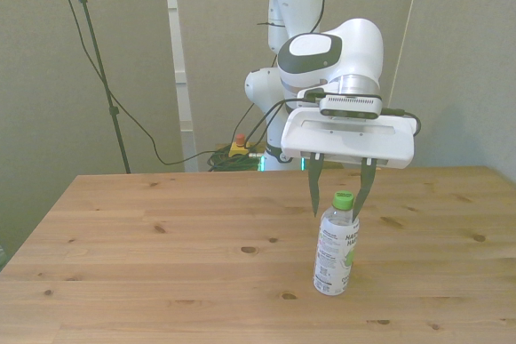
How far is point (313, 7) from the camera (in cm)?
69.9
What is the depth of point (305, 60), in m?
0.57
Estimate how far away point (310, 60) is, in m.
0.57
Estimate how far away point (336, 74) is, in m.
0.56
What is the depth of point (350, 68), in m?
0.55
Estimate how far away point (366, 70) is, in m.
0.55
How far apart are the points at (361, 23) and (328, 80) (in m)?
0.11
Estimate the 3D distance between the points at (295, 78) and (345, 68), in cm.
8.2
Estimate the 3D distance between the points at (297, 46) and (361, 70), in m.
0.11
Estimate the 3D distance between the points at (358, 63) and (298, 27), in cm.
23.0
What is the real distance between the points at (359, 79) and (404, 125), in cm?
9.9
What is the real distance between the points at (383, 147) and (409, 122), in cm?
5.7
